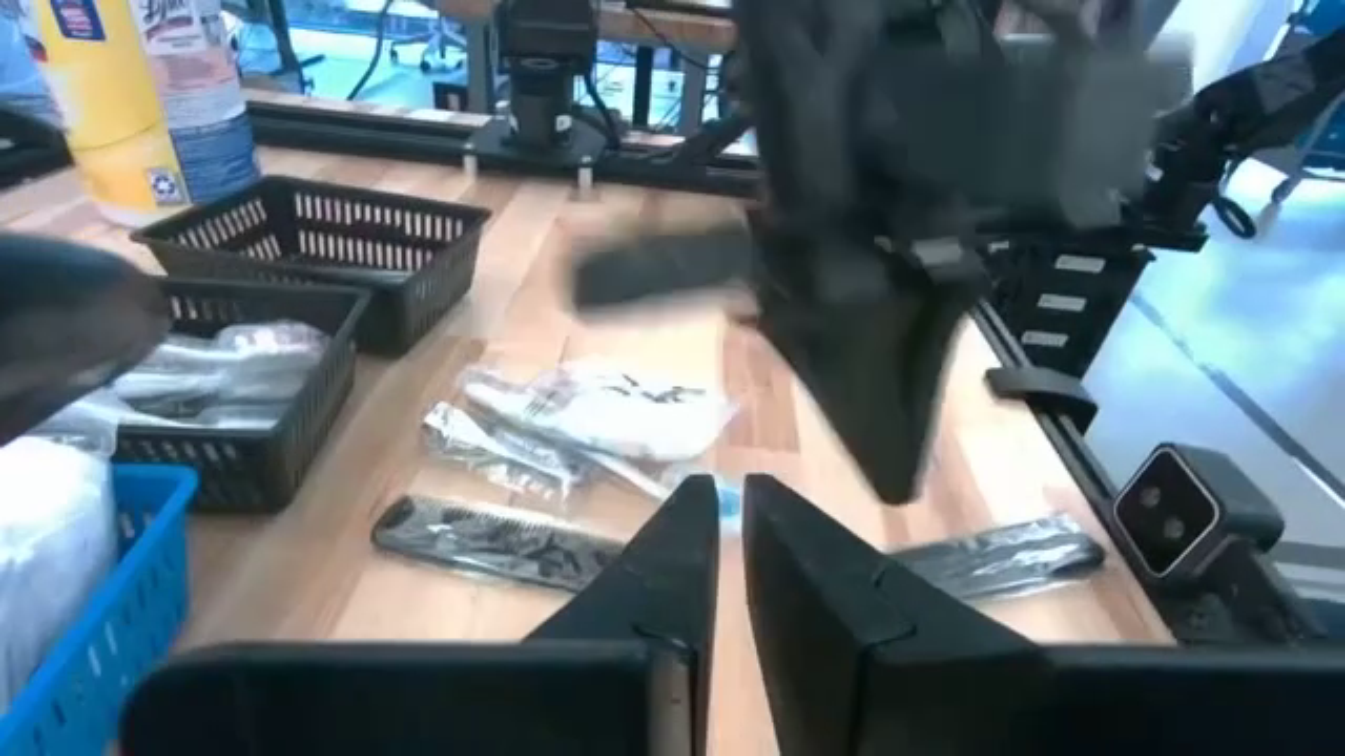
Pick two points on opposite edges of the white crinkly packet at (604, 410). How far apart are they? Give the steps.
Real span ~ 14.0 cm
Opposite edges: (463, 382), (720, 434)
Apparent span = sqrt((720 - 463)**2 + (434 - 382)**2) = 262 px
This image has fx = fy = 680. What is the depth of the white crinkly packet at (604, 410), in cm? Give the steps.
Distance from the camera = focal length * real span / apparent span = 680 * 14.0 / 262 = 36.3 cm
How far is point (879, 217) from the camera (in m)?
0.197
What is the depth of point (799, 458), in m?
0.342
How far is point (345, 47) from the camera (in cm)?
398.5
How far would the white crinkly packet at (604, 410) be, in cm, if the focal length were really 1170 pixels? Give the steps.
Distance from the camera = focal length * real span / apparent span = 1170 * 14.0 / 262 = 62.5 cm
